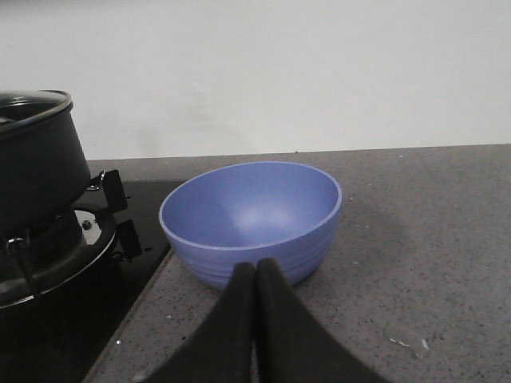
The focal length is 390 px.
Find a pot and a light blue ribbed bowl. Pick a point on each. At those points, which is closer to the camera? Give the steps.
Pot: pixel (36, 155), depth ≈ 32.9 cm
Light blue ribbed bowl: pixel (251, 220), depth ≈ 39.3 cm
Compare the depths: 32.9 < 39.3
Closer to the camera: pot
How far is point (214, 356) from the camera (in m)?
0.068
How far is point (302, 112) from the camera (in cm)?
57.7
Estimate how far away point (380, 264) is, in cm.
34.1
